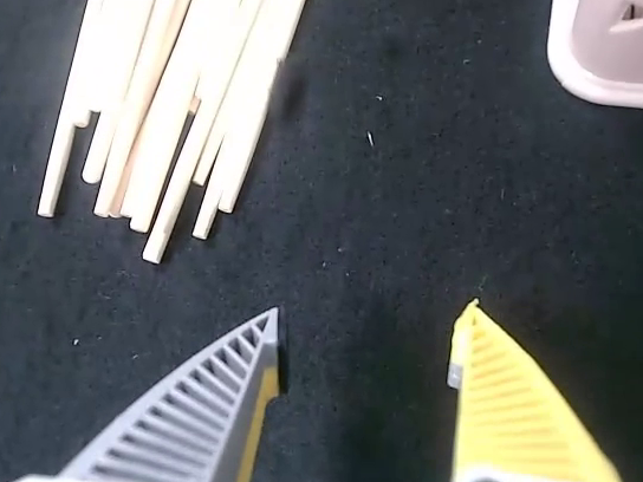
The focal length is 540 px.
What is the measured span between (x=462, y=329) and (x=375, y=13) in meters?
0.116

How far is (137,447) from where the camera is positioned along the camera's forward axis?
86mm

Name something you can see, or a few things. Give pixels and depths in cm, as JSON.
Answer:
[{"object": "pale wooden chopsticks", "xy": [181, 93], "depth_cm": 18.3}]

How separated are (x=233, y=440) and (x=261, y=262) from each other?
0.080 m

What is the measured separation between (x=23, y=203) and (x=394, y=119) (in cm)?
13.0

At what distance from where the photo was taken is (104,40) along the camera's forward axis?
0.193m

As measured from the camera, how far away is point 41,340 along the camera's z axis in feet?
0.558

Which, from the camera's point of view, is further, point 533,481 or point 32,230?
point 32,230

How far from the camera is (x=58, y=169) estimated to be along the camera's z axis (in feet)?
0.603

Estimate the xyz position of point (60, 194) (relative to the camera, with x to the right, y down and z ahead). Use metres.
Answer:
(-0.090, -0.016, 0.184)

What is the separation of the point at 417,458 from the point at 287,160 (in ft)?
0.318

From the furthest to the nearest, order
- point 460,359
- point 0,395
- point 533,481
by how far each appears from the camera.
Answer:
point 0,395 > point 460,359 > point 533,481

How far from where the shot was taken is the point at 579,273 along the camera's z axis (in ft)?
0.499

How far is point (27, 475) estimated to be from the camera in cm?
15.9

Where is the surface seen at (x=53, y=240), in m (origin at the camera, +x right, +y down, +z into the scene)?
(-0.090, 0.000, 0.179)

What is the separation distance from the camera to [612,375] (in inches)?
5.66

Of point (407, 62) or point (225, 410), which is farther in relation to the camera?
point (407, 62)

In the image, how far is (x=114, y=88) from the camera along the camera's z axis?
186 millimetres
